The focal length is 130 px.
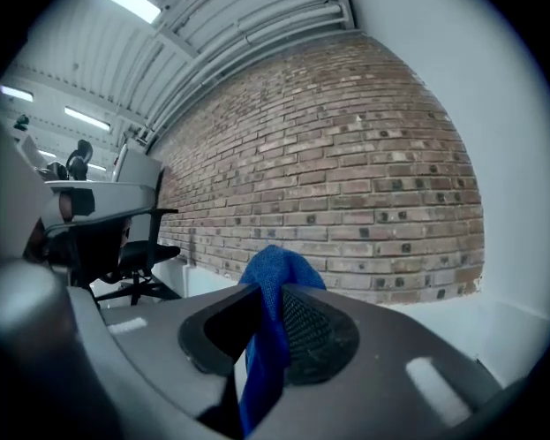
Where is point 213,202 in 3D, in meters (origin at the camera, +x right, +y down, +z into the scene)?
(-0.387, -0.107, 0.785)

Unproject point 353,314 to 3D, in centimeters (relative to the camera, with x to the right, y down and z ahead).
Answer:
(4.1, 4.9, 5.5)

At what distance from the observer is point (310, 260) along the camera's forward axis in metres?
0.49

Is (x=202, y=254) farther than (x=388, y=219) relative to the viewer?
Yes

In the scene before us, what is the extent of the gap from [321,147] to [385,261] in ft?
1.68

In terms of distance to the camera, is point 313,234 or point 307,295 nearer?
point 307,295

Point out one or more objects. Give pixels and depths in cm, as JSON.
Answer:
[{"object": "cloth", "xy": [274, 277], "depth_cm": 10.6}]

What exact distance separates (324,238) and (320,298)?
0.43m

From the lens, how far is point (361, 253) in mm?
415

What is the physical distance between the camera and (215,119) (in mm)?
937

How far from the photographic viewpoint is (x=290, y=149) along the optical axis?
1.923 ft

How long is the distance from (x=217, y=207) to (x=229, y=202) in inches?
3.84

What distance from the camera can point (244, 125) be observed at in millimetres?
756

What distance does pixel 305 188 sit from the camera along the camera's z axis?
53.5 centimetres

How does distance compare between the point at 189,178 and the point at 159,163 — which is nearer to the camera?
the point at 189,178

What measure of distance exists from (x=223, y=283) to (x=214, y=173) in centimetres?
68.6

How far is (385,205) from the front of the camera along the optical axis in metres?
0.39

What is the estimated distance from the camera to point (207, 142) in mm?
930
